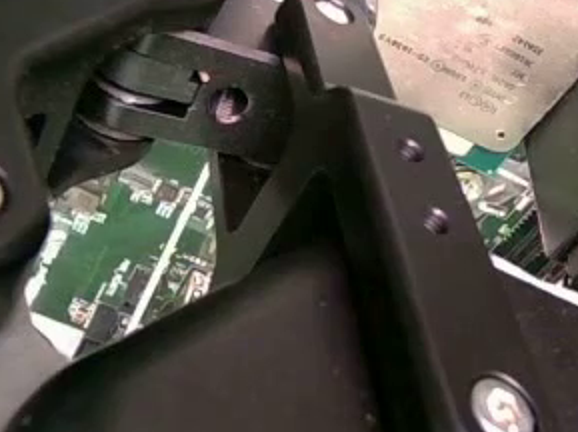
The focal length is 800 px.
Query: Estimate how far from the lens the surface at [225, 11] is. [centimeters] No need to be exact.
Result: 12 centimeters.
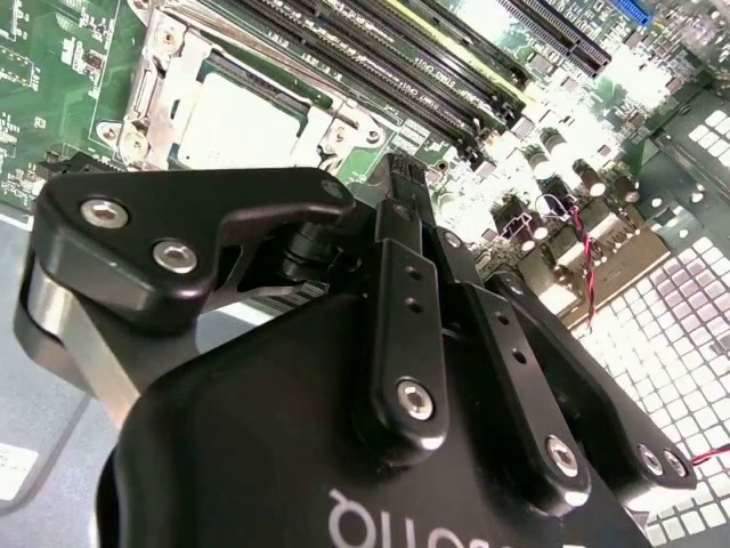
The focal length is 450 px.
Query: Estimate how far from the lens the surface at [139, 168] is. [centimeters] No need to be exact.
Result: 20 centimeters.
